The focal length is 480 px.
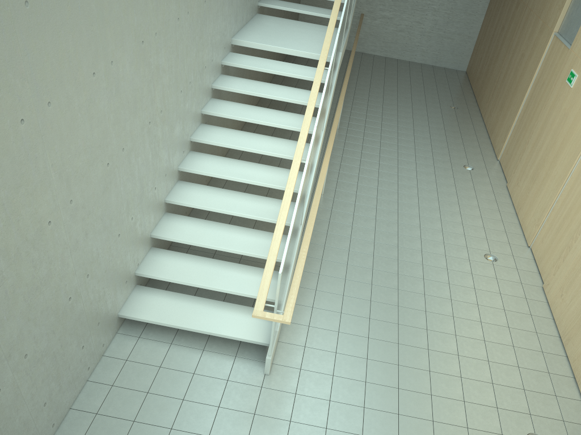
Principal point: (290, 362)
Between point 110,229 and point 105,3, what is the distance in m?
1.60

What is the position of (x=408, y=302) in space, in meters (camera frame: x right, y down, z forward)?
(1.39, -0.70, 5.65)

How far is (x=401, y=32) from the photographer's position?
12.7 metres

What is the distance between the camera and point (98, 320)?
4.28m

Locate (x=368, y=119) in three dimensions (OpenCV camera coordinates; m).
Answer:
(1.56, -4.85, 9.64)

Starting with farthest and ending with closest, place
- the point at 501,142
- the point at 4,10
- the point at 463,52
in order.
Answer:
the point at 463,52 > the point at 501,142 > the point at 4,10

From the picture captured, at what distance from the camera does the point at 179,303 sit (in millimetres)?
4888

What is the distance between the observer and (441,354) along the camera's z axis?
5.09 m

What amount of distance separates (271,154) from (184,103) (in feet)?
3.67

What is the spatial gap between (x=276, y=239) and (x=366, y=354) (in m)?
1.53

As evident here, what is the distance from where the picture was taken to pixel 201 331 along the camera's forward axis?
4669 millimetres

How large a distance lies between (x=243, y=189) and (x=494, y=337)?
4.09 m

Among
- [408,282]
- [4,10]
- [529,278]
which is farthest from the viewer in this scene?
[529,278]

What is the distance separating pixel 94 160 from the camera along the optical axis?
12.0 feet

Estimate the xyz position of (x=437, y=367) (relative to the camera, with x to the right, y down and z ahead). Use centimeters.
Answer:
(151, 6, 495)

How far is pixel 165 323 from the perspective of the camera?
468 cm

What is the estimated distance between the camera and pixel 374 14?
1251 cm

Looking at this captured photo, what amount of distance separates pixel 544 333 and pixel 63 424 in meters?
5.11

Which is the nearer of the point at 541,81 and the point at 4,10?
the point at 4,10

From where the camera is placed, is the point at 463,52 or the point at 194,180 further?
the point at 463,52

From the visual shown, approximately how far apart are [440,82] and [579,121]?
713 cm

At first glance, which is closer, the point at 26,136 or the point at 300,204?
the point at 26,136

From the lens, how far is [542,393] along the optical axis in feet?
16.0
